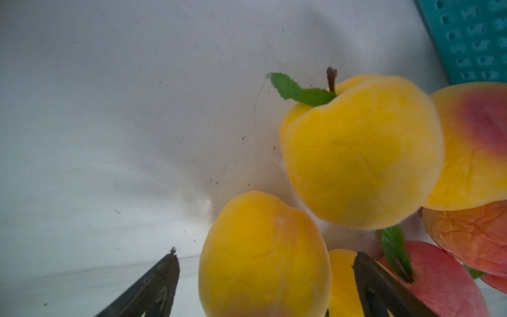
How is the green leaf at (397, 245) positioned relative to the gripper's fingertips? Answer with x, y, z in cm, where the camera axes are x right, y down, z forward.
(12.3, 2.3, 6.5)
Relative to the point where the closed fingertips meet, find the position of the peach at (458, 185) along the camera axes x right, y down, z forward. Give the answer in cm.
(10.6, -3.7, -0.1)
